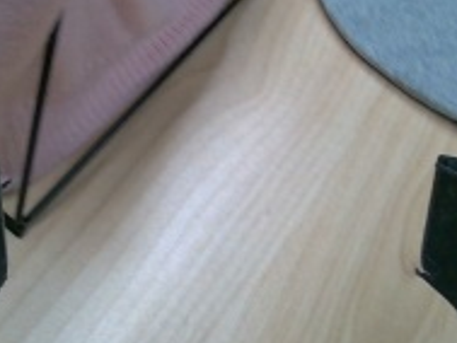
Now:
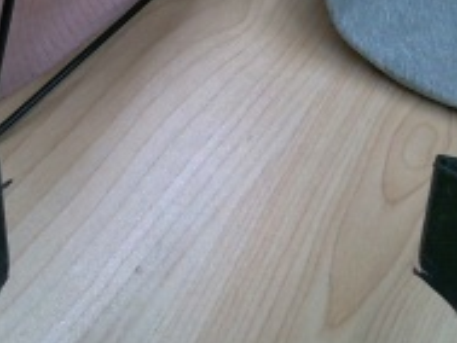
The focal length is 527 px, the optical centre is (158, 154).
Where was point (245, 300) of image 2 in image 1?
out of view
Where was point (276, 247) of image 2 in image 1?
[298, 323]
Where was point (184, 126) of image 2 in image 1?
[207, 202]
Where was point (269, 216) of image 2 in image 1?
[290, 291]
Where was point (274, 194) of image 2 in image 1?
[294, 268]
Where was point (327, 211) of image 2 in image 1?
[347, 284]
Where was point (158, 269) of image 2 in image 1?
out of view
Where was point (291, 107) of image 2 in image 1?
[309, 178]
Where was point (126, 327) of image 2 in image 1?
out of view
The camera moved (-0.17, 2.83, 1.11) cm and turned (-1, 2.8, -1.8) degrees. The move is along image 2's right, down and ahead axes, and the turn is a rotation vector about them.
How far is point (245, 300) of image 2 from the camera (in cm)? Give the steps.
Same point in image 1: out of view, so can't triangulate
Estimated depth ~ 18.2 cm
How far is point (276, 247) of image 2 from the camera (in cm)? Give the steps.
Same point in image 1: (298, 323)
Lens distortion: small
With the camera's turn undone = (298, 323) rotated by (1, -2.8, 1.8) degrees = (265, 315)
Shift in y = 315 - 247 = 68 px
Pixels from centre = 315 - 154 = 161 px
Depth = (focal length * move down - pixels from centre * move ahead) / shift = (527 * 2.83 - 161 * 1.11) / 68 = (1491.41 - 178.71) / 68 = 1312.7 / 68 = 19.3 cm
